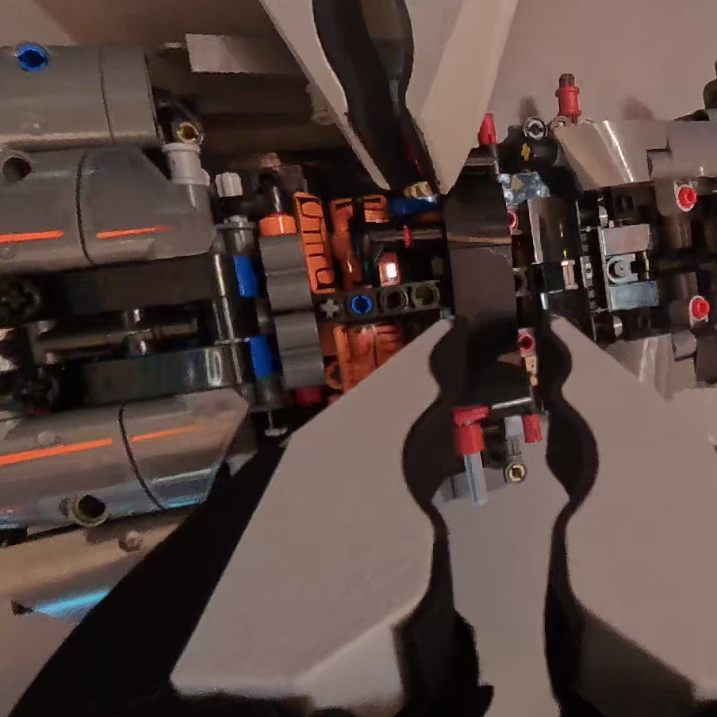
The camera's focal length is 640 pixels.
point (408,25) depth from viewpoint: 12.3cm
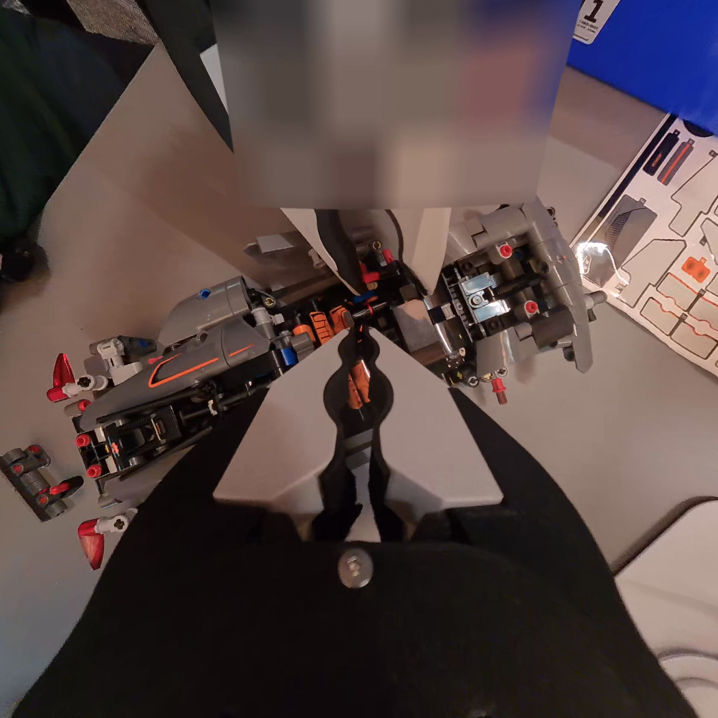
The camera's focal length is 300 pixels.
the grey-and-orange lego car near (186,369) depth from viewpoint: 13.6cm
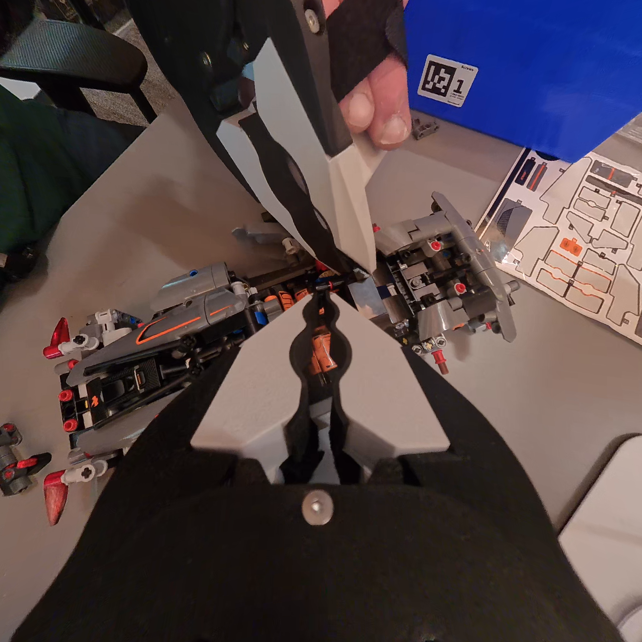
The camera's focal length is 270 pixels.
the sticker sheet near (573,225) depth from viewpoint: 21.8cm
